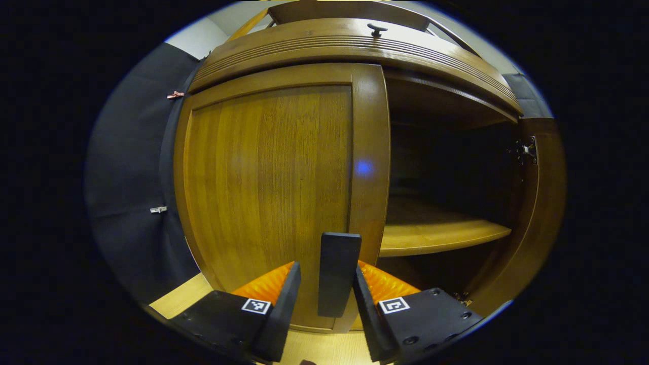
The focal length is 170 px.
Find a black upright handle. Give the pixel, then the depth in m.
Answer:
(338,274), 0.115 m

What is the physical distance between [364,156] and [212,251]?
255 mm

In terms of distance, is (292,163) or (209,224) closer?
(292,163)

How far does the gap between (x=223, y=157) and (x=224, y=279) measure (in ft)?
0.749

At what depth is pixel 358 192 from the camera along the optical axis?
14.4 centimetres

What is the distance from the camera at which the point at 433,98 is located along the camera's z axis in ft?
0.526

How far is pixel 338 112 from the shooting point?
137 millimetres

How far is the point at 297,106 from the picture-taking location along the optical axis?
0.140 metres

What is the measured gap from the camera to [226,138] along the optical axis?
155mm

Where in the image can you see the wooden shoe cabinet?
(350, 48)

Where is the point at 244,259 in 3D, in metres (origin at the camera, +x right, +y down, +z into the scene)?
(-0.107, 0.114, 0.179)

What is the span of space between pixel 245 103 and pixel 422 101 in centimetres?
24.8

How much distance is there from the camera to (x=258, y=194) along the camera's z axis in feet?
0.526

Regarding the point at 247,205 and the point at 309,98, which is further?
the point at 247,205

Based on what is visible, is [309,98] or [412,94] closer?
[309,98]

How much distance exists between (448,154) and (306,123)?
0.449 metres

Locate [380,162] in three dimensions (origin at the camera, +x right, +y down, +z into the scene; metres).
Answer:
(0.051, -0.023, 0.138)

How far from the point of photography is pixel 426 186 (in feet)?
1.582

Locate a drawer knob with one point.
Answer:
[376, 29]

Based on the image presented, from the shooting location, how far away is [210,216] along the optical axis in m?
0.175

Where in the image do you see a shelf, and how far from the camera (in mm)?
(441, 235), 175 mm
